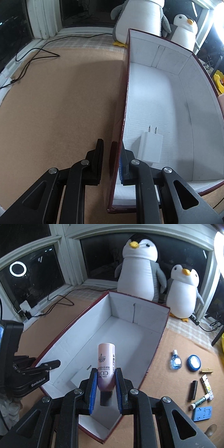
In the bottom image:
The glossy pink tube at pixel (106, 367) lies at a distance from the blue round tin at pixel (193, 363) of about 272 millimeters.
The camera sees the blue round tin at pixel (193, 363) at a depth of 230 millimeters.
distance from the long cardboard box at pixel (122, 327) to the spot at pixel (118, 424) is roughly 282 millimeters
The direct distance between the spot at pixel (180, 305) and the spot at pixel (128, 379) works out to 305 millimeters.
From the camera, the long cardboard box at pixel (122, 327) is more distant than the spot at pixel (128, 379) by 107 millimeters.
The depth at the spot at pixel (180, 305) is 311 millimeters.
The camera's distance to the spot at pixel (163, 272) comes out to 314 millimeters.
